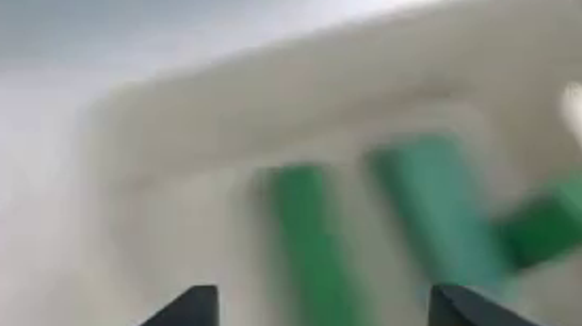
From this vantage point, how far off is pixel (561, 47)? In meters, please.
0.260 m
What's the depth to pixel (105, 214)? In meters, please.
0.268 m
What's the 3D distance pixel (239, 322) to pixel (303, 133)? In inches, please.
3.2 in
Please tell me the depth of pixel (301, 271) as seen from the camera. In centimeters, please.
26.2 cm
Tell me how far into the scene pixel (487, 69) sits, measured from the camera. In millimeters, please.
285 mm
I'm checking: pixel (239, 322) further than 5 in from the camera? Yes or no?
yes
